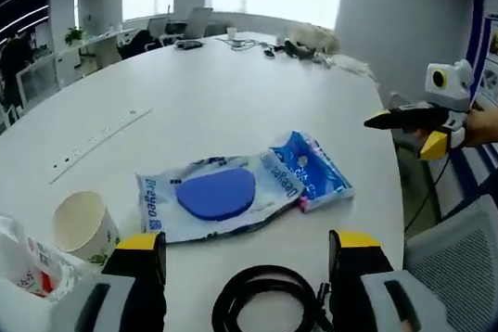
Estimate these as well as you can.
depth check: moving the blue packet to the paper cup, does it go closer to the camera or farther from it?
closer

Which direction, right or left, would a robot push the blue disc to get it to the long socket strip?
left

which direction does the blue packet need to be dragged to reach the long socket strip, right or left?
left

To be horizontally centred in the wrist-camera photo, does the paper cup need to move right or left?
right

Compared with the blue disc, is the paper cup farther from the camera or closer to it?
closer

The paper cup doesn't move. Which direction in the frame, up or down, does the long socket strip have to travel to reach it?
down

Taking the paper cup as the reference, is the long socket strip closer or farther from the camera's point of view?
farther

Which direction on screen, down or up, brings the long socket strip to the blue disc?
down

